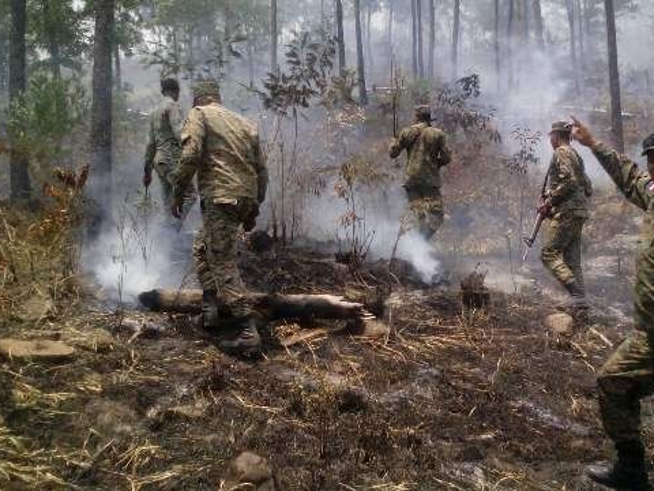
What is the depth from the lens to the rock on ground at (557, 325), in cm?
558.6
